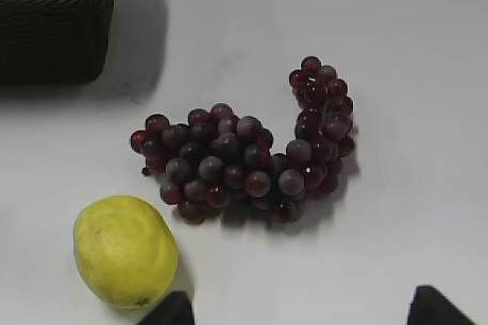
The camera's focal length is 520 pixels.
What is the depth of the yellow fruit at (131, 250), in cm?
31.2
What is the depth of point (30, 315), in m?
0.351
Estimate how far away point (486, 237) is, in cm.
39.2
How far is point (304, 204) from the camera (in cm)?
39.4
